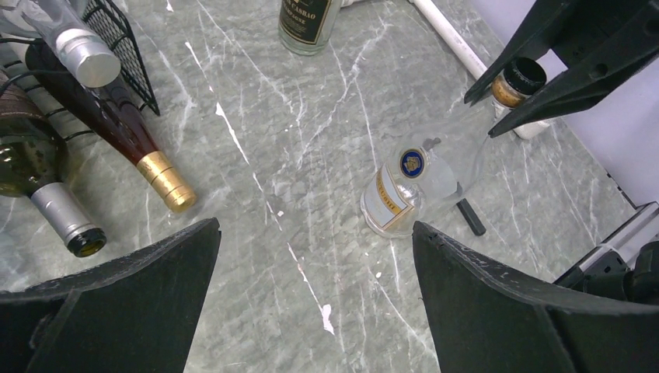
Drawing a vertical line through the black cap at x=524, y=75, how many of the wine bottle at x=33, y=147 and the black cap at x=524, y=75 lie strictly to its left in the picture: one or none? one
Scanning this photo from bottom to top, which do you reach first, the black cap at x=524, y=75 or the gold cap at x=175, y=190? the gold cap
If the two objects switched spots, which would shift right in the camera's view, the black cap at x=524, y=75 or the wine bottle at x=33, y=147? the wine bottle
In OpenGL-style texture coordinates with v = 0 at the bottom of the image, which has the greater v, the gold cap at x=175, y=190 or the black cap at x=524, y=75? the black cap
